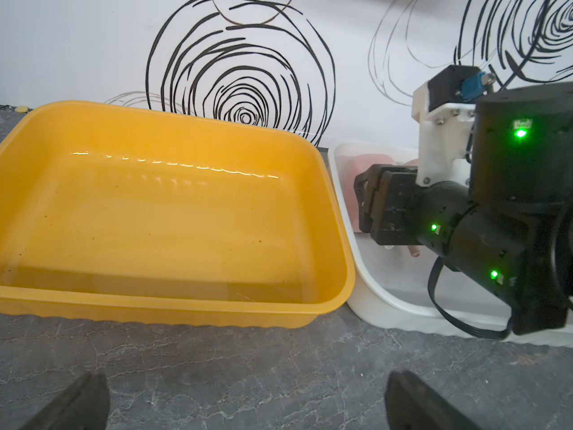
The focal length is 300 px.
Q: I'm trying to figure out the layout here. Is the yellow box at pixel (123, 214) on the left or the right of the white tray at pixel (389, 299) in the photo?
A: left
Q: Will the fingertips go beyond the white tray at pixel (389, 299) if the gripper is pushed forward 3 in?
A: no
Q: Starting at the yellow box at pixel (123, 214) in the picture, would you move down or up to reach the white tray at pixel (389, 299)?
A: down
